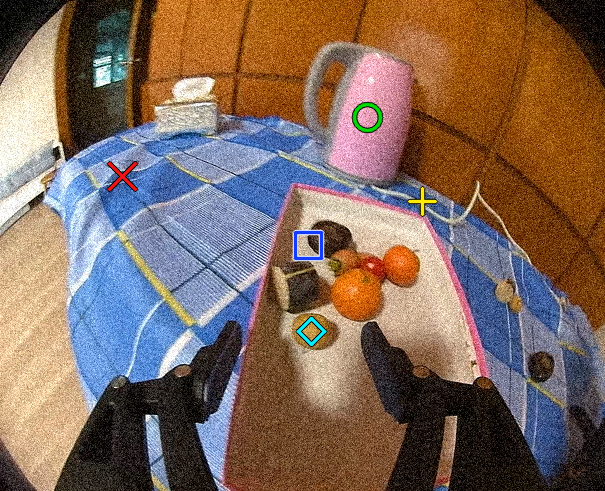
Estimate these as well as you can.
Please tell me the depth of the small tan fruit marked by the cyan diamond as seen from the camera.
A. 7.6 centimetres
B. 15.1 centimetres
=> B. 15.1 centimetres
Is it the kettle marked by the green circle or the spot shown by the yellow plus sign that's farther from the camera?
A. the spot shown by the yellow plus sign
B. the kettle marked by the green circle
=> A. the spot shown by the yellow plus sign
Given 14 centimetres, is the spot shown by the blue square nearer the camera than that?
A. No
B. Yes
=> A. No
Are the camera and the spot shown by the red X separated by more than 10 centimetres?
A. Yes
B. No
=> A. Yes
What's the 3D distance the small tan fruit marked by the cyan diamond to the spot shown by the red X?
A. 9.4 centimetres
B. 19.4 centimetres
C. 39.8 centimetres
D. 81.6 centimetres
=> C. 39.8 centimetres
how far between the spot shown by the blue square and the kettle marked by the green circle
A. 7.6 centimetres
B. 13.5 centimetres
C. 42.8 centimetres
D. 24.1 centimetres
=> D. 24.1 centimetres
